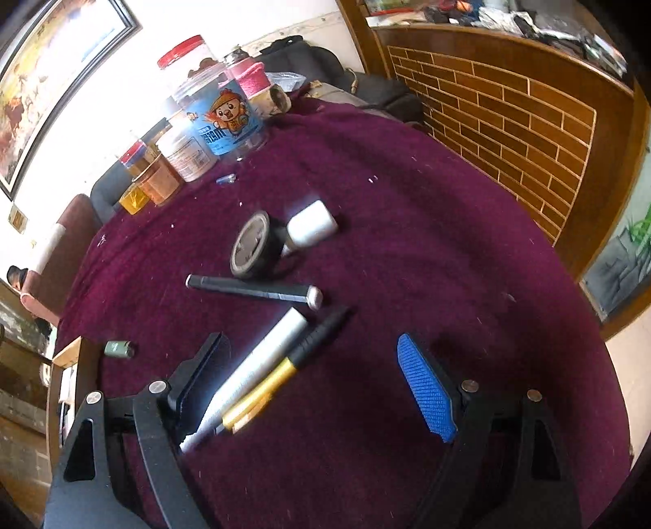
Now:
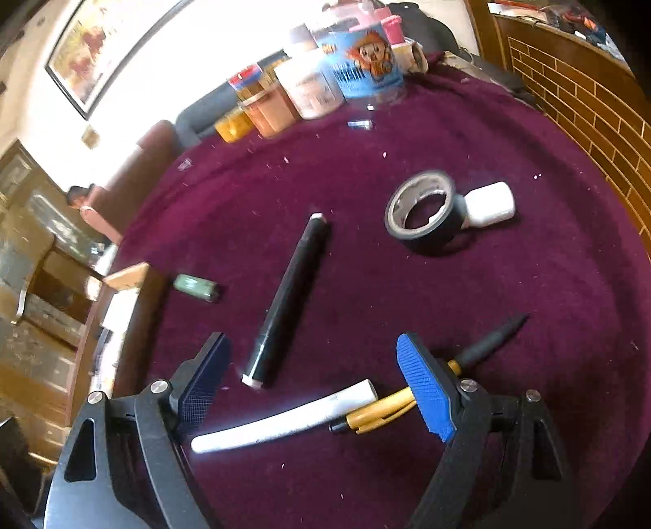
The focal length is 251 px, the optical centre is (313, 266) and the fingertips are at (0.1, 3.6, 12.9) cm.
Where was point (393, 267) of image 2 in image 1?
[245, 298]
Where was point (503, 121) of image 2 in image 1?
[340, 138]
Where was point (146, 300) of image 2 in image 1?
[86, 369]
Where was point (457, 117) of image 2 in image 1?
[302, 148]
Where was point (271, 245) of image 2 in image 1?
[164, 302]
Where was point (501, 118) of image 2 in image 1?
[337, 136]
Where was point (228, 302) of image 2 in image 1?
[141, 355]
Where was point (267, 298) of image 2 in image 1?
[165, 345]
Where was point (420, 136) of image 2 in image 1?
[271, 176]
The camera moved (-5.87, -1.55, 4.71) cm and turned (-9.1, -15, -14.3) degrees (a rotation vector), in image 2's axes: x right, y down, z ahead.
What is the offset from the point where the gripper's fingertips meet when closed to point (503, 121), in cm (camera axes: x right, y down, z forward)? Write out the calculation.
In image 1: (340, 138)
Lens distortion: too large to triangulate
Estimated depth ≈ 16.3 cm
Right of the camera ≈ 19.0 cm
Down from the camera ≈ -14.5 cm
From the fingertips = (right, down, depth) - fingertips = (19.0, -14.5, 16.3) - (0.1, 3.6, 12.9) = (18.9, -18.1, 3.4) cm
Between the fingers? no
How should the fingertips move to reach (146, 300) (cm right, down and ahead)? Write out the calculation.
In image 1: (86, 369)
Lens distortion: too large to triangulate
Estimated depth ≈ 25.5 cm
Right of the camera ≈ -20.3 cm
Down from the camera ≈ 4.1 cm
From the fingertips = (right, down, depth) - fingertips = (-20.3, 4.1, 25.5) - (0.1, 3.6, 12.9) = (-20.4, 0.5, 12.6) cm
Between the fingers? no
